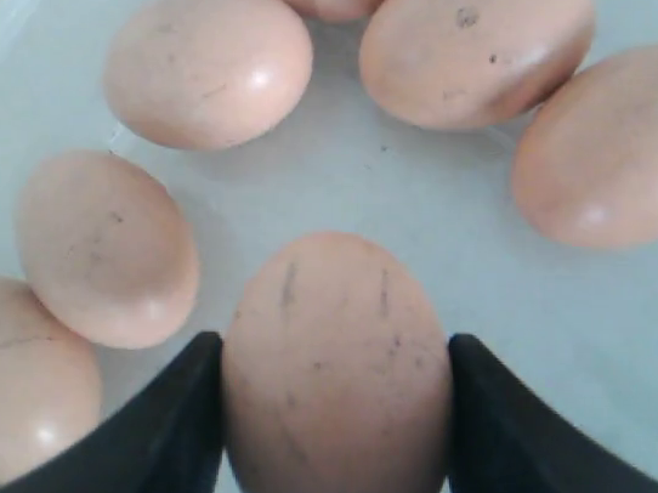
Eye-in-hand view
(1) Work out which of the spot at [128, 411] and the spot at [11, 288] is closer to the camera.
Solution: The spot at [128, 411]
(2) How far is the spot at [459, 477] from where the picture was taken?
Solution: 10.7 centimeters
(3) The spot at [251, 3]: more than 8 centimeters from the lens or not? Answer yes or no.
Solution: Yes
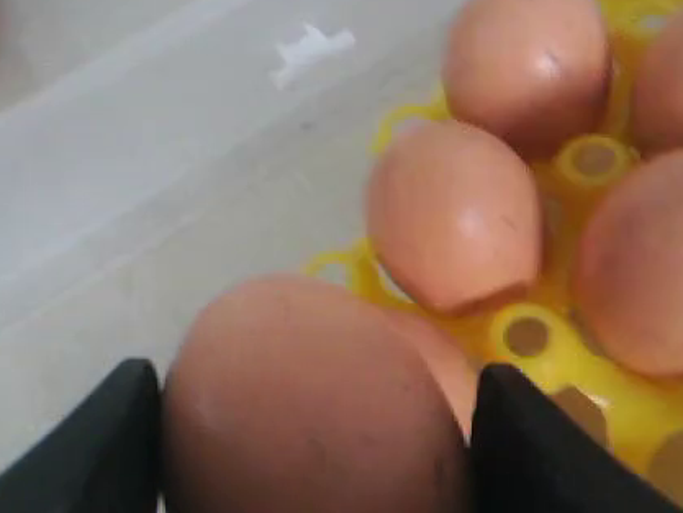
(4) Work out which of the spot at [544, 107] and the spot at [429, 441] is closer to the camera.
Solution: The spot at [429, 441]
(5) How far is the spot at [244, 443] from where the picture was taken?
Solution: 9.5 centimeters
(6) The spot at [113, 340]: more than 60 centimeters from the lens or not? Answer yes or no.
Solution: No
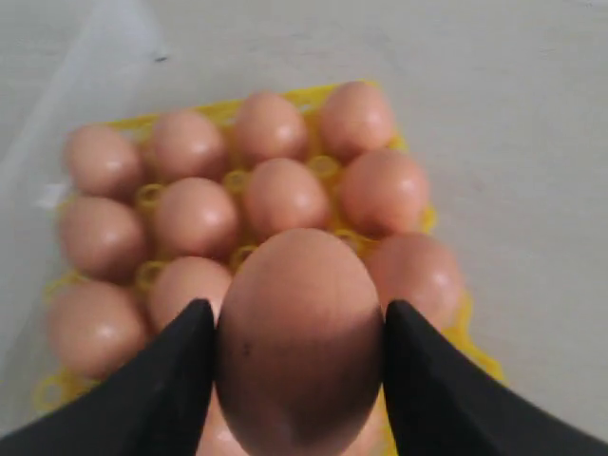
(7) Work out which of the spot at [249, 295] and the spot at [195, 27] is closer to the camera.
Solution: The spot at [249, 295]
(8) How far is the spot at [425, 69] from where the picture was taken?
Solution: 36.4 centimeters
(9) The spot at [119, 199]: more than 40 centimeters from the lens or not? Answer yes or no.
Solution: No
